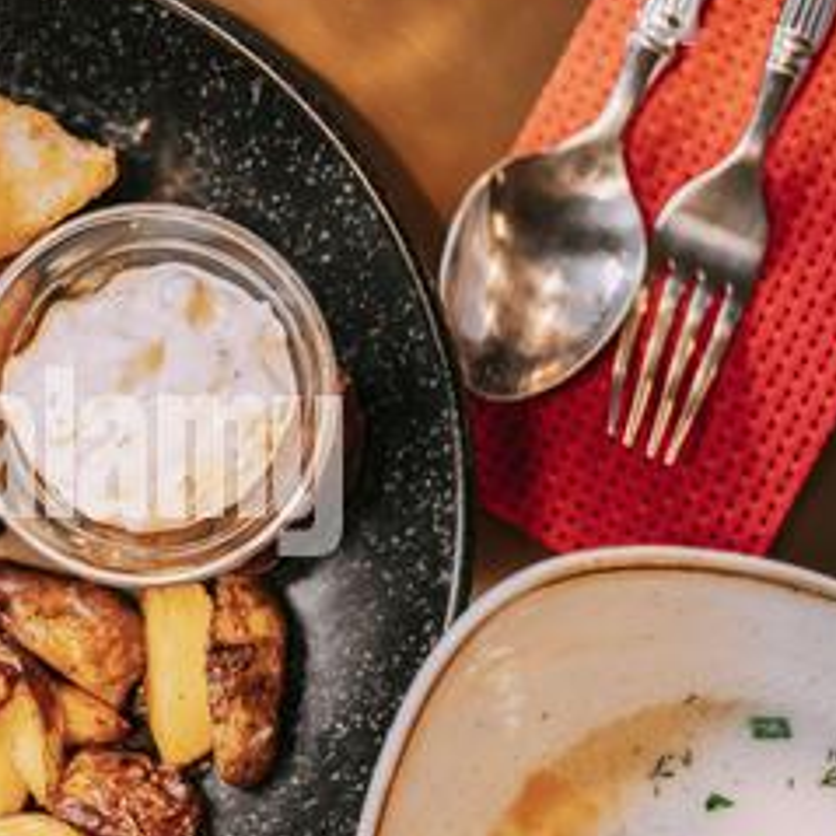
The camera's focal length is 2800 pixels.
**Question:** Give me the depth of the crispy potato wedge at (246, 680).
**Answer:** 58.4 centimeters

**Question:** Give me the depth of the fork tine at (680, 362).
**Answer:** 59.1 centimeters

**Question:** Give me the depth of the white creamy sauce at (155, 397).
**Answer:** 57.6 centimeters

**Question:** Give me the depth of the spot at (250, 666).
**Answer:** 58.4 centimeters

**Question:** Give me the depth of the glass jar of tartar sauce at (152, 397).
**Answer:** 57.6 centimeters

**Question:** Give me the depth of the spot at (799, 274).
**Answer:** 59.3 centimeters

